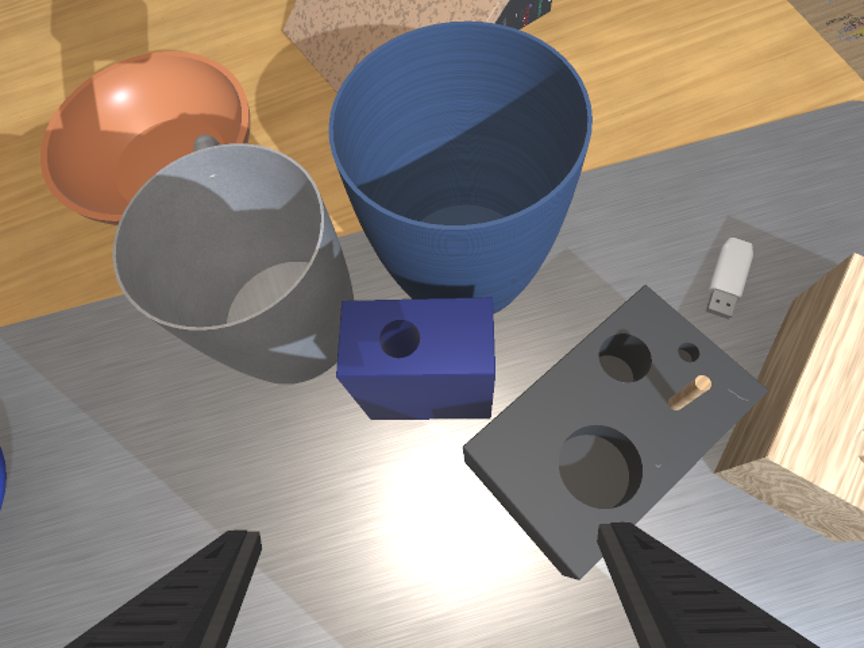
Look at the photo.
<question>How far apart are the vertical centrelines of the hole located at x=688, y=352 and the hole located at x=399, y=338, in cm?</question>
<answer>12</answer>
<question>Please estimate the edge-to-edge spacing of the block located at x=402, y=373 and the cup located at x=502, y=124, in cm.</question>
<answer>1</answer>
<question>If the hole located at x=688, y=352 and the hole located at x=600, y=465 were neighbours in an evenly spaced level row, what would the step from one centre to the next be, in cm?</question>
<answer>6</answer>
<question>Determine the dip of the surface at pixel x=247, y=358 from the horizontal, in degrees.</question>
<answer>87</answer>
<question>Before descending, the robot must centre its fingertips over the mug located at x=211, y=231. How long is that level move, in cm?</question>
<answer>14</answer>
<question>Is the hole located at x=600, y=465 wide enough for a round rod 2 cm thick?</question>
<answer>yep</answer>
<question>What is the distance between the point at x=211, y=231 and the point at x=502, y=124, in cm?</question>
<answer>15</answer>
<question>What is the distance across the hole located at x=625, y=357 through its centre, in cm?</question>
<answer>2</answer>
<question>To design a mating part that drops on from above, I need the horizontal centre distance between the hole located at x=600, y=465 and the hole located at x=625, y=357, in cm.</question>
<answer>5</answer>
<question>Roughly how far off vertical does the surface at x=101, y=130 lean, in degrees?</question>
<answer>44</answer>
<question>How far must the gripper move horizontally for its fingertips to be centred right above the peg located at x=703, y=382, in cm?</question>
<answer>11</answer>
